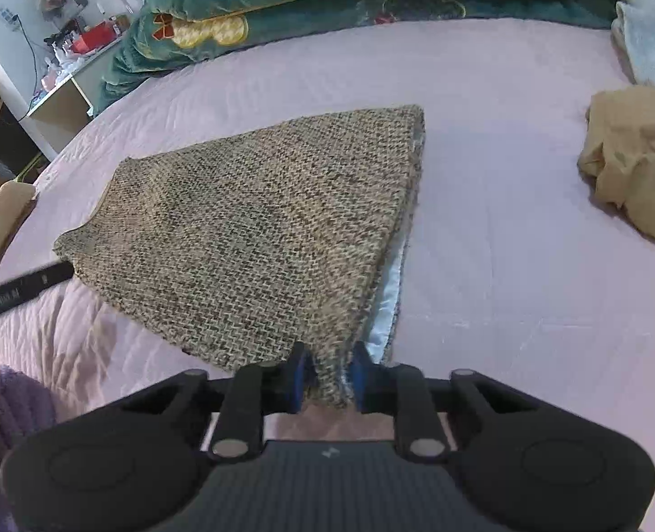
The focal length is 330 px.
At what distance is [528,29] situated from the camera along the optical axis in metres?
0.401

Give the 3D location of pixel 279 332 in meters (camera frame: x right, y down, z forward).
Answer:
(-0.023, 0.032, 0.161)

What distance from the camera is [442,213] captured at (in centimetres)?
22.3

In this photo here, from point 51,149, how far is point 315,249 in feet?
6.925

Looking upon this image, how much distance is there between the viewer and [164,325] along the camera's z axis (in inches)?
7.10

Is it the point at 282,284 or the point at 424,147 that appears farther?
the point at 424,147

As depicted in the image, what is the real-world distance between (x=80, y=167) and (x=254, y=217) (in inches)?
22.17

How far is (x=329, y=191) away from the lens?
0.647 ft

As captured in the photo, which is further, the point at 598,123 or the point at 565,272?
the point at 598,123

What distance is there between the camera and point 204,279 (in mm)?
191

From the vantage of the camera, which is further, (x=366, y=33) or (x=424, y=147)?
(x=366, y=33)

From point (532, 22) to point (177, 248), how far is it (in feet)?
2.276

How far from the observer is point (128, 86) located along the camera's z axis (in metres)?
0.717

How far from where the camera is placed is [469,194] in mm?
227

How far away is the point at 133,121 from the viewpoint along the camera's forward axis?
1.807ft

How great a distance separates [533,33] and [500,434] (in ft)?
2.084

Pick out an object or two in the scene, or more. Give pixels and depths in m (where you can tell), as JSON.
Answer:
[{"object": "tan crumpled garment", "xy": [644, 171]}, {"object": "pink bed sheet", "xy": [491, 247], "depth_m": 0.197}, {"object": "brown tweed garment", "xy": [251, 234], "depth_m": 0.202}]

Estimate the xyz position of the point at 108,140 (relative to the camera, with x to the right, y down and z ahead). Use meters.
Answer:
(-0.441, -0.254, 0.538)
